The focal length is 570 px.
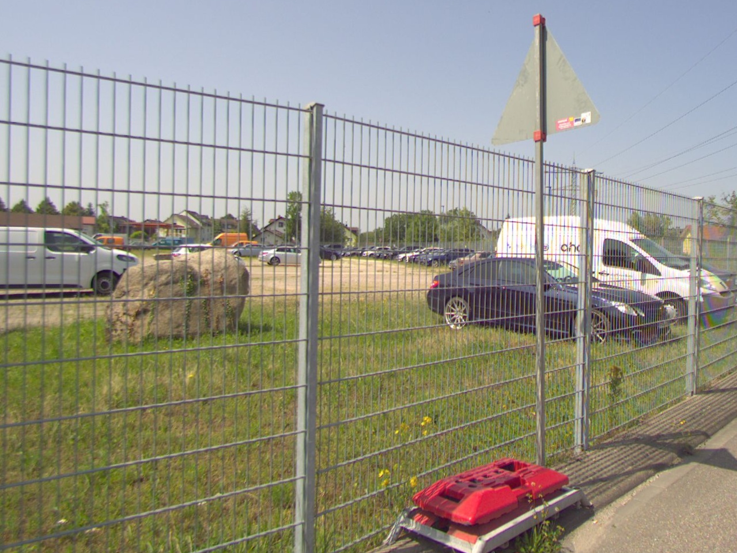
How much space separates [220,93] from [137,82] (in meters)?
0.30

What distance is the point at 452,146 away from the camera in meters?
3.16

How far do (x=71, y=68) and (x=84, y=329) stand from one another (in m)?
9.08

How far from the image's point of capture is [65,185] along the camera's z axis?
2162 mm

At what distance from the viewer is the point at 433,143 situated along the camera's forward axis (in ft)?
10.1

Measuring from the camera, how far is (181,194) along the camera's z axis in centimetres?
235

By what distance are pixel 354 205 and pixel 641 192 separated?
10.6 feet

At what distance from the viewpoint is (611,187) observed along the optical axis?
4.36m

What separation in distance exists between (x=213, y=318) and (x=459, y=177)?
6.83m

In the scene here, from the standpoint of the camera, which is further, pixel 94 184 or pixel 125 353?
pixel 125 353

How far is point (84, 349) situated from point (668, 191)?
778cm

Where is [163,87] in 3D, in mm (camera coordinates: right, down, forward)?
(-789, -711, 2307)

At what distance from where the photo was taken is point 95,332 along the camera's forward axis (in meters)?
10.1

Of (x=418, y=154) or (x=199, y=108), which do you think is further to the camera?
(x=418, y=154)

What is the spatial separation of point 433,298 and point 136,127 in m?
9.32

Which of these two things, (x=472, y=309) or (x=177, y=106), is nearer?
(x=177, y=106)

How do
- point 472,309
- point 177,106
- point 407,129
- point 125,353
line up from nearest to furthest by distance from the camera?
point 177,106 < point 407,129 < point 125,353 < point 472,309

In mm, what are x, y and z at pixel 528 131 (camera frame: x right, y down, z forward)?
(1085, -940, 3739)

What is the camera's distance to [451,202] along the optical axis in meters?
3.17

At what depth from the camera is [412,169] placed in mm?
2995

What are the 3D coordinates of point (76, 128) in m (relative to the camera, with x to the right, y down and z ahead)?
(-1.04, -0.51, 2.17)

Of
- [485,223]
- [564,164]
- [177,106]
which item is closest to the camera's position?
[177,106]

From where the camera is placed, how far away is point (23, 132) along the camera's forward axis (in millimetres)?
2066
